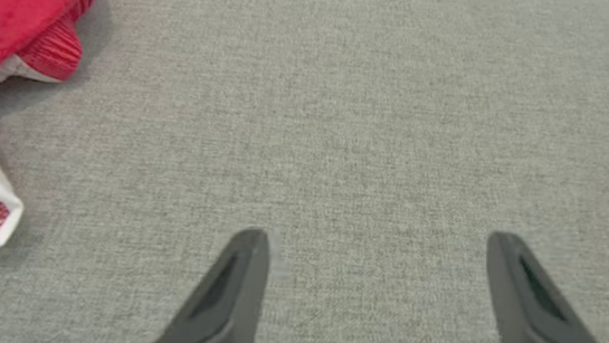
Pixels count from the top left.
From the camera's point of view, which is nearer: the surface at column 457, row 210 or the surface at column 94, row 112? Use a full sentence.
Depth-wise, of the surface at column 457, row 210 and the surface at column 94, row 112, the nearer is the surface at column 457, row 210.

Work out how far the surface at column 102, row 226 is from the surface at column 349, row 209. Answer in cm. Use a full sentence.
The distance separating the surface at column 102, row 226 and the surface at column 349, row 209 is roughly 7.7 cm.

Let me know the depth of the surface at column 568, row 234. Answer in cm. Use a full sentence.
Measured from the camera, the surface at column 568, row 234 is 17.6 cm away.

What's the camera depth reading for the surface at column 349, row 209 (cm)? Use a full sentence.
The z-distance from the camera to the surface at column 349, row 209 is 18.0 cm.

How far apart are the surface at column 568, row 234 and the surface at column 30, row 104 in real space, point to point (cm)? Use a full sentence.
The vector from the surface at column 568, row 234 to the surface at column 30, row 104 has a length of 20.0 cm.

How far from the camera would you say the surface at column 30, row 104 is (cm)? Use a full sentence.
Along the camera's viewing axis, the surface at column 30, row 104 is 21.5 cm out.

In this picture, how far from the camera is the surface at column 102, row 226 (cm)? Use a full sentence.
The surface at column 102, row 226 lies at roughly 17.3 cm from the camera.

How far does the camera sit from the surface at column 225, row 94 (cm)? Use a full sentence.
By my estimate, the surface at column 225, row 94 is 22.1 cm from the camera.

